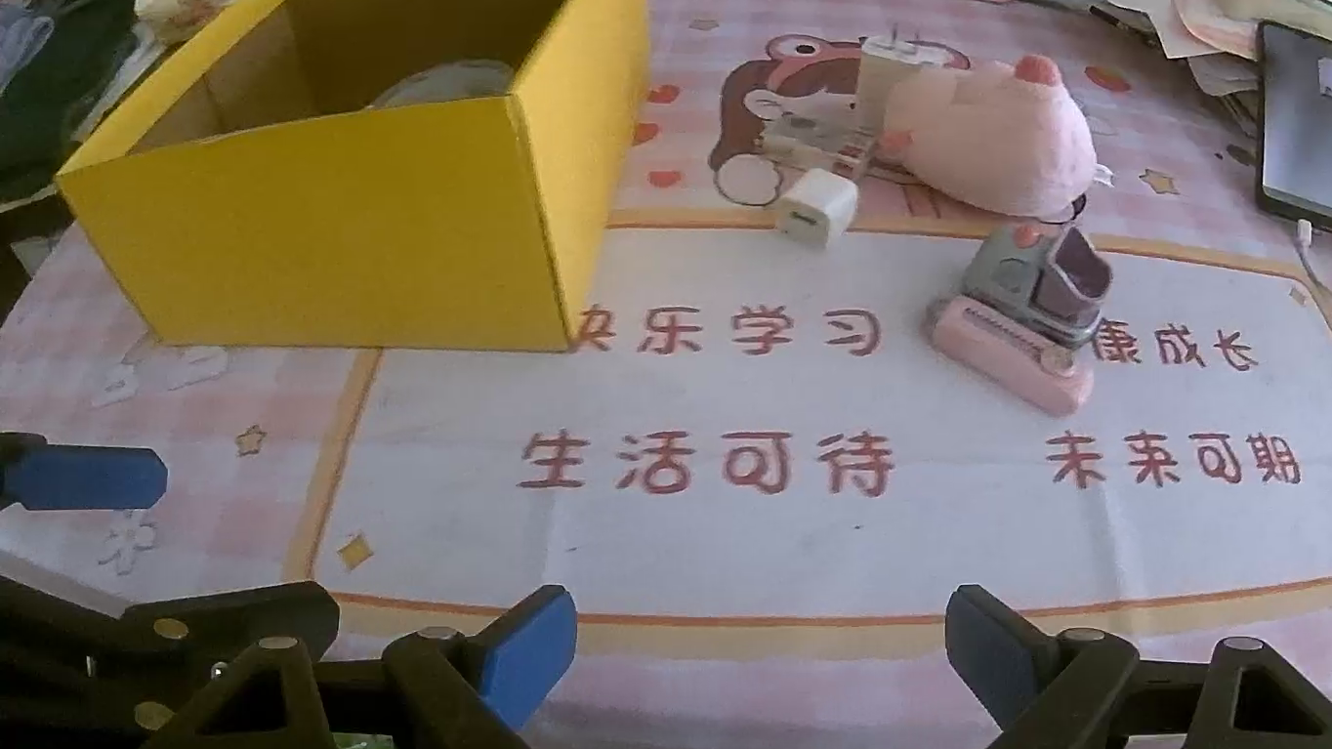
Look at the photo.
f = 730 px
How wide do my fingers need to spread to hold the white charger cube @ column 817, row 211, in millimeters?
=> I'd estimate 33 mm.
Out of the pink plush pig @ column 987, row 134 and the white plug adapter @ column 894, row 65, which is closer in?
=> Looks like the pink plush pig.
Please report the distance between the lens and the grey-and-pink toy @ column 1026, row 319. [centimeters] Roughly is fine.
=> I'd say 29 cm.
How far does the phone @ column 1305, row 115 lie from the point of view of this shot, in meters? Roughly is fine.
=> Maybe 0.36 m.
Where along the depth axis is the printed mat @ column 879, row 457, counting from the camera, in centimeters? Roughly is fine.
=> Somewhere near 26 cm.
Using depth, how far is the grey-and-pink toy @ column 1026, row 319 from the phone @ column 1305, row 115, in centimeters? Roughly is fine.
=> About 32 cm, straight-line.
